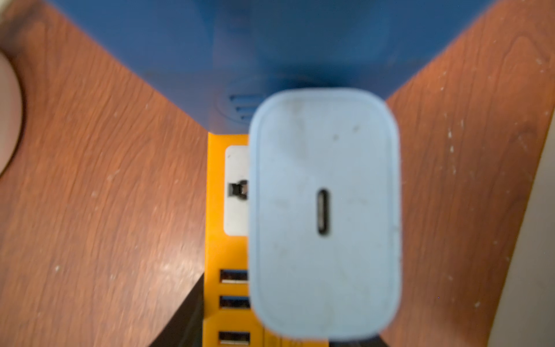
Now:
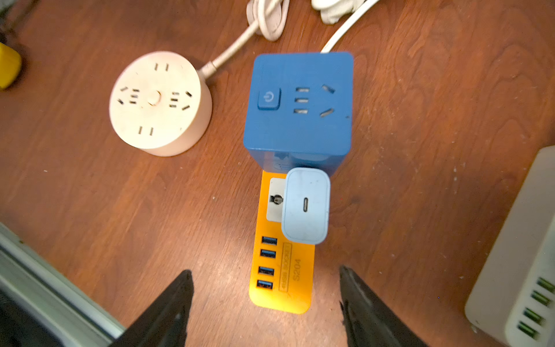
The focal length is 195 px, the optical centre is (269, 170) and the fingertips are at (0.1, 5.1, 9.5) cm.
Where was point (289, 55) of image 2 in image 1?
out of view
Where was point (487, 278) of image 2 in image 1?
[515, 301]
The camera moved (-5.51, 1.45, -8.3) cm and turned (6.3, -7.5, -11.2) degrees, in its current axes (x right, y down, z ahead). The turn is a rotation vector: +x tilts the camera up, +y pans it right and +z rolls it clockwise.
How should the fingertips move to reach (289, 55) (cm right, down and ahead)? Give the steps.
Same point in image 1: out of view, so can't triangulate
Depth by eye ≈ 11.9 cm
Right of the camera ≈ 1.3 cm
Down from the camera ≈ -6.6 cm
Offset = (right, down, depth) − fingertips = (1.3, -6.6, 11.9) − (0.1, 5.1, 9.5) = (1.2, -11.7, 2.4) cm
Is that point where the fingertips would close? no
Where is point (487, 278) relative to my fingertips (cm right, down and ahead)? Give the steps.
Same point in image 1: (515, 301)
Lens distortion: small
Corrected for the turn = (515, 301) rotated by (-6.3, 7.5, 11.2) degrees = (586, 435)
Parallax in y = 435 − 278 = 157 px
Pixels from centre = 435 − 170 = 265 px
Depth = (focal length × move down − pixels from centre × move ahead) ÷ parallax = (195 × 1.45 − 265 × (-8.3)) ÷ 157 = (282.75 − (-2199.5)) ÷ 157 = 2482.25 ÷ 157 = 15.8 cm
Right of the camera ≈ 17.8 cm
Down from the camera ≈ 8.2 cm
Offset = (right, down, depth) − fingertips = (17.8, 8.2, 15.8) − (0.1, 5.1, 9.5) = (17.7, 3.1, 6.3) cm
Is that point where the fingertips would close? no
